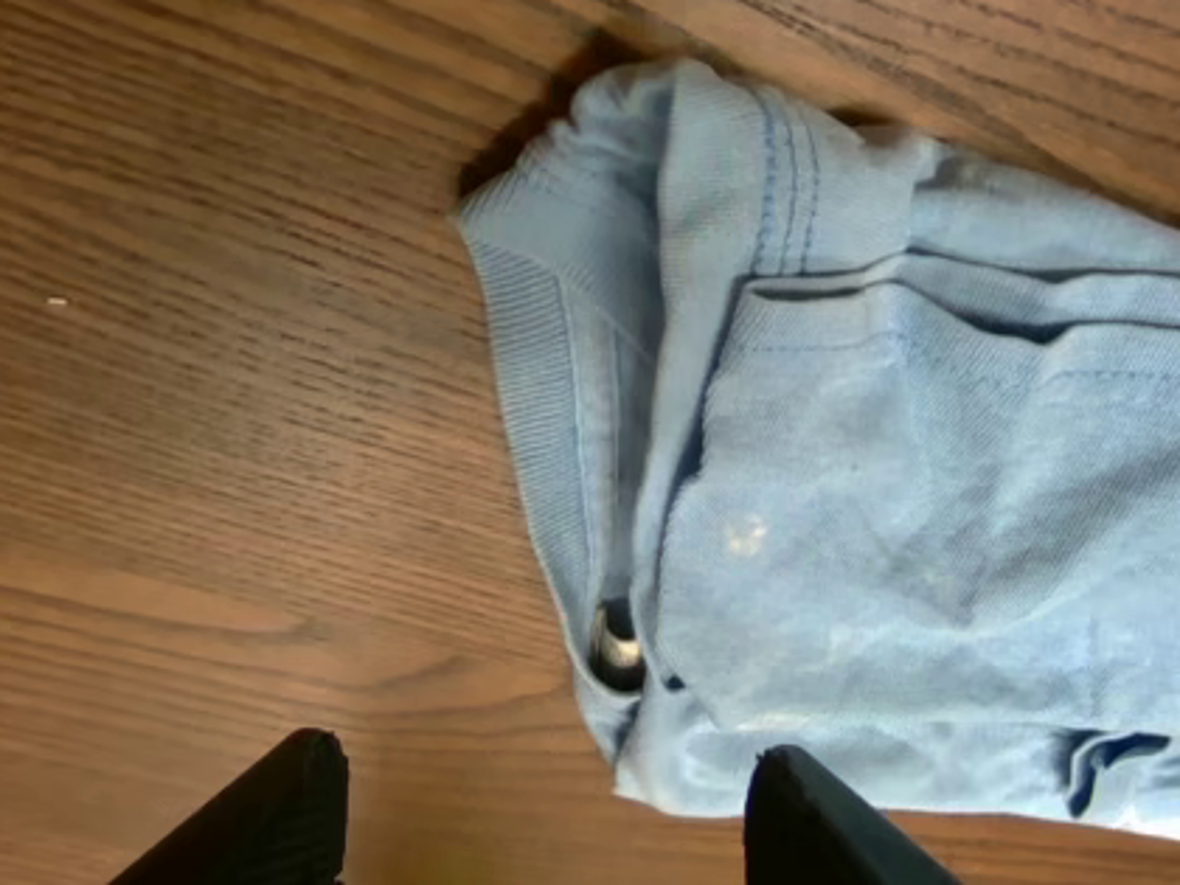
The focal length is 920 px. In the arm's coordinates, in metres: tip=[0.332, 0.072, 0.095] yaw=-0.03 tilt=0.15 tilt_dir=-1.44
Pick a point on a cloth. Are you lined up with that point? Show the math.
Cloth: pixel (984, 462)
Where the gripper would land: (537, 330)
Offset right in the image: about 0.087 m
Offset up in the image: about -0.019 m
Image right, in the arm's axes = (cos(yaw), sin(yaw)) = (cos(-0.03), sin(-0.03)) = (1.000, -0.030)
Image up, in the arm's axes = (-sin(yaw), cos(yaw)) = (0.030, 1.000)
Move = offset right * image right + offset up * image up = 0.087 * (1.000, -0.030) + (-0.019) * (0.030, 1.000) = (0.086, -0.022) m
Goal = tip + move = (0.332, 0.072) + (0.086, -0.022) = (0.418, 0.050) m
Length of the move = sqrt(0.086^2 + (-0.022)^2) = 0.089 m
Lined up (within 0.02 m)? 0.089 >= 0.02, so no
